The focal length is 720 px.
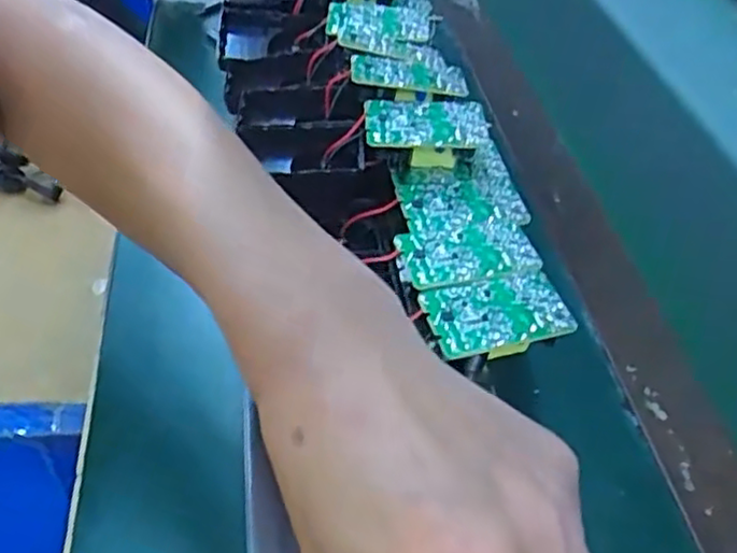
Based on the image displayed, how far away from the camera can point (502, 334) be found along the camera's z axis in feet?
1.031

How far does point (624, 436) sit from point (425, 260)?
0.485ft

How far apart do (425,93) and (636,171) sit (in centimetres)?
33.0

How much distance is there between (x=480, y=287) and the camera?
32.9 centimetres

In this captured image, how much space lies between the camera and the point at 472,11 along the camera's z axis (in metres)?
0.756

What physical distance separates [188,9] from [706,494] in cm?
62.9

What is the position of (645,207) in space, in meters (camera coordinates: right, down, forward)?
(0.239, -0.060, 0.631)

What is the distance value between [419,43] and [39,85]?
0.239 metres

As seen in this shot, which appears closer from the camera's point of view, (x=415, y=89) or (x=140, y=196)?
(x=140, y=196)

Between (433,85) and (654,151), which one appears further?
(654,151)

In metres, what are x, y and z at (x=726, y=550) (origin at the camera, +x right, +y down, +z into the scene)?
(0.171, 0.131, 0.341)

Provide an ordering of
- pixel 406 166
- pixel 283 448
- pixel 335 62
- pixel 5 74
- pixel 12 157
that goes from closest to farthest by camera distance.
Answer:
pixel 283 448
pixel 5 74
pixel 406 166
pixel 335 62
pixel 12 157

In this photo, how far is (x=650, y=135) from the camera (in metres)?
0.654

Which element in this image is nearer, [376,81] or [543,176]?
[376,81]

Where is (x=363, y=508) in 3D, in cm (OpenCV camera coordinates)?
(-0.2, 5.8, 17.7)

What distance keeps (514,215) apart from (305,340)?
0.633ft

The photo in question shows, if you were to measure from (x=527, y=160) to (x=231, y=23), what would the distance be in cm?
24.7

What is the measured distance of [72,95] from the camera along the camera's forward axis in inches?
11.22

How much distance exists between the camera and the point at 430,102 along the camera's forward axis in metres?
0.395

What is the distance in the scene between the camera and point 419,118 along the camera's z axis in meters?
0.388

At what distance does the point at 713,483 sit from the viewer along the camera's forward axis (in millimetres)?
363

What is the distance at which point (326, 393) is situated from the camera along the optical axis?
19.9cm

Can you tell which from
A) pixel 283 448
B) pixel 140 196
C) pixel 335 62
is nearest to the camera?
pixel 283 448
